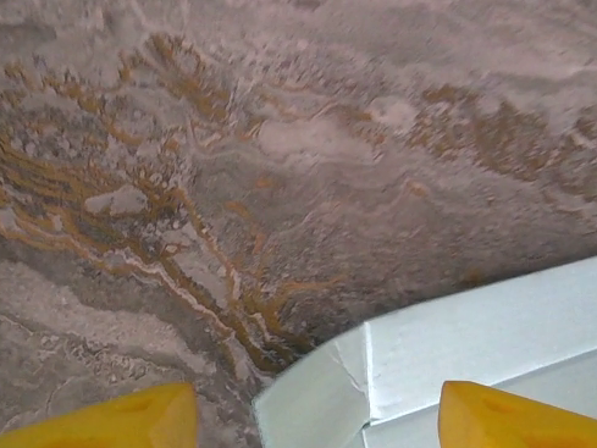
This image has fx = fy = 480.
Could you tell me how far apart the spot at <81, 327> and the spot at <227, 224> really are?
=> Somewhere around 2.0 inches.
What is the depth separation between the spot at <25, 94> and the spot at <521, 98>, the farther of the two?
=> Something like 1.8 inches.
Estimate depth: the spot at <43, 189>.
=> That's 5.3 inches.
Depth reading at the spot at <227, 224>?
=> Approximately 5.8 inches.
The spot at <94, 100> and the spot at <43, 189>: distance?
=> I'd say 1.1 inches.
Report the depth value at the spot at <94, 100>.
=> About 5.4 inches.
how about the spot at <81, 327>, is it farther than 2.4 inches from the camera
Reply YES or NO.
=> YES
